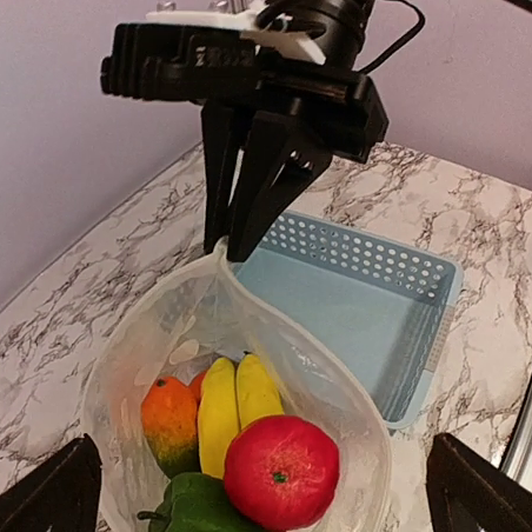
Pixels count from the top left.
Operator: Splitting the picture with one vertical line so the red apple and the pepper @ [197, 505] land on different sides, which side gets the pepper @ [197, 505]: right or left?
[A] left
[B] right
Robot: [A] left
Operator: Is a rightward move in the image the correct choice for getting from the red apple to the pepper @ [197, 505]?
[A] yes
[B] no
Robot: [B] no
